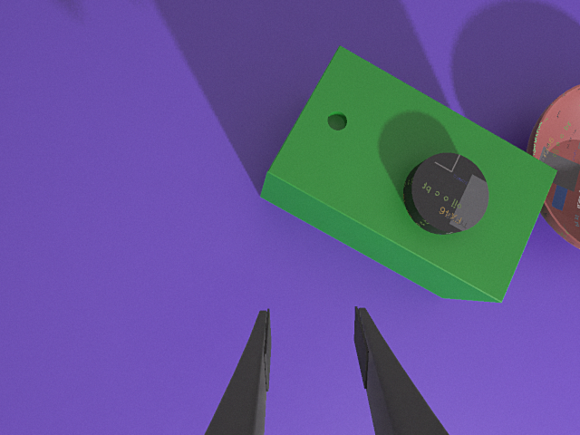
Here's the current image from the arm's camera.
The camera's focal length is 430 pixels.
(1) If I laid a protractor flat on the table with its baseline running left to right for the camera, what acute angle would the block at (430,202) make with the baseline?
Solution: 28 degrees
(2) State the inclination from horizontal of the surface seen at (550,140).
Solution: 31 degrees
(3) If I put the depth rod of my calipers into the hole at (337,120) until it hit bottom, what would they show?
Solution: 0.4 cm
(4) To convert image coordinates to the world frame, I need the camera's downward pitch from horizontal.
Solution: 79 degrees
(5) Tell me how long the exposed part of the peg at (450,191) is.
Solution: 1.0 cm
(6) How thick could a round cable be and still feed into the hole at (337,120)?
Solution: 0.9 cm
